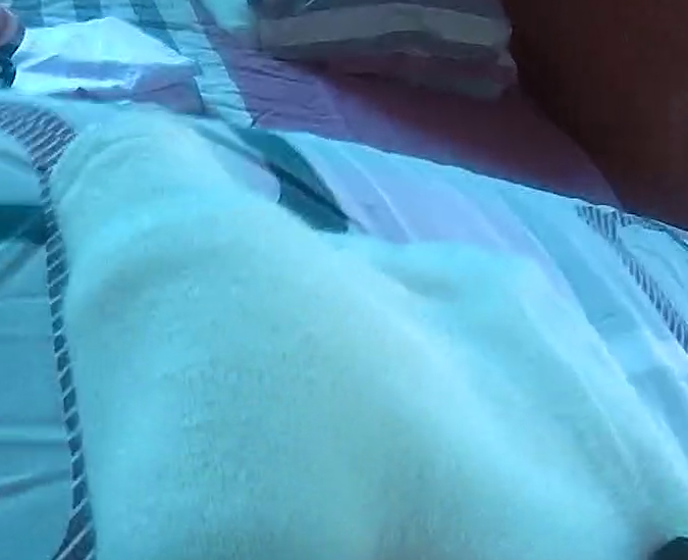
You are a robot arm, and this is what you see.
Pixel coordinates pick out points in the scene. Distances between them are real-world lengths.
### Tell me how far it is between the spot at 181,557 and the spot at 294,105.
Roughly 1016 mm.

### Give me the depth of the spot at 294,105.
That's 1097 mm.

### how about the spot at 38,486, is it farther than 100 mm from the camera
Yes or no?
yes

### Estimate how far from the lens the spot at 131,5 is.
Estimated at 1218 mm.

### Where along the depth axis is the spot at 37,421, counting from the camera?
The camera is 182 mm from the spot at 37,421.

